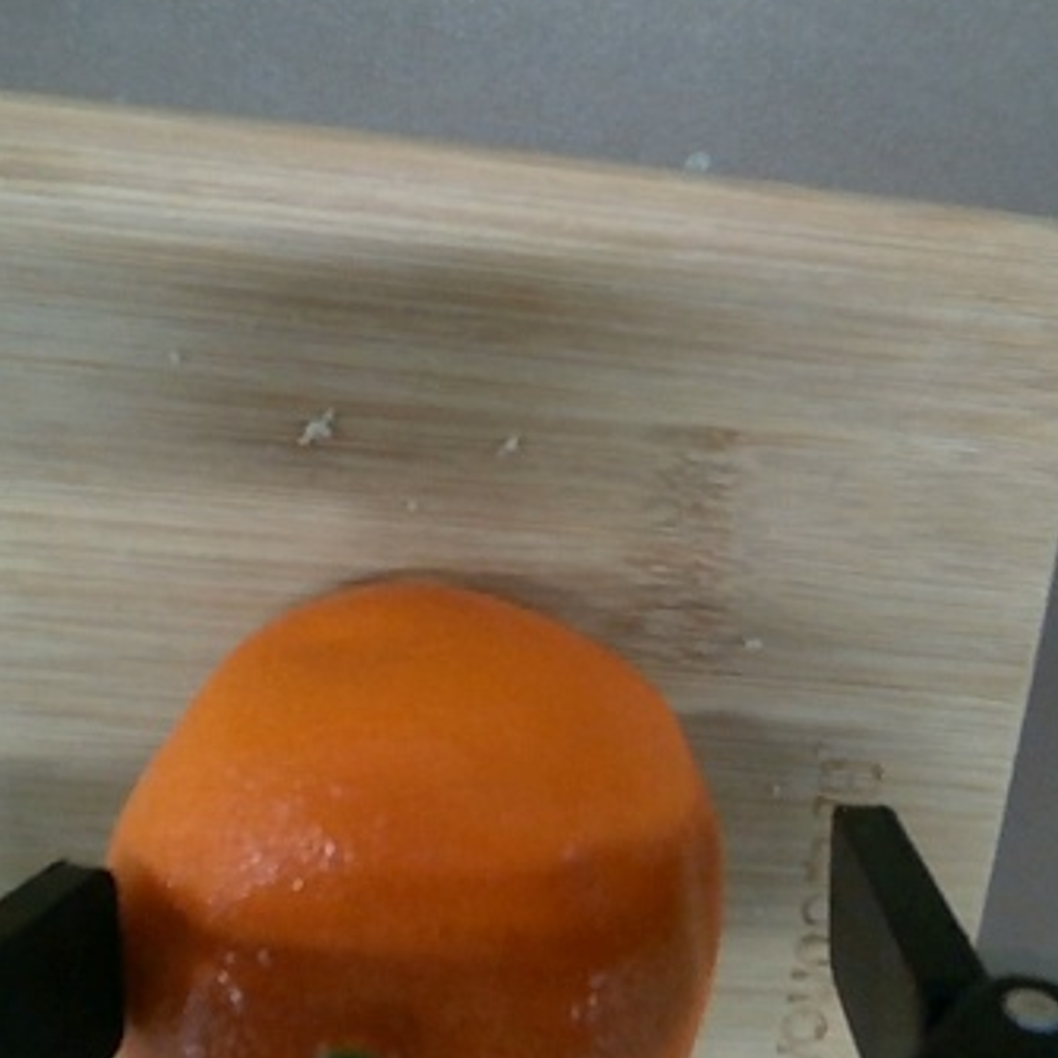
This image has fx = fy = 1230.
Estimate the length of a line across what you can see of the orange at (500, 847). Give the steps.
Real span ≈ 7.3 cm
Opposite edges: (112, 847), (718, 847)
Span in the image = 718 - 112 = 606 px
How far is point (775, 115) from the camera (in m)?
0.182
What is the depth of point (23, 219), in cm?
16.3
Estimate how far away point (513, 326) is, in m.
0.170
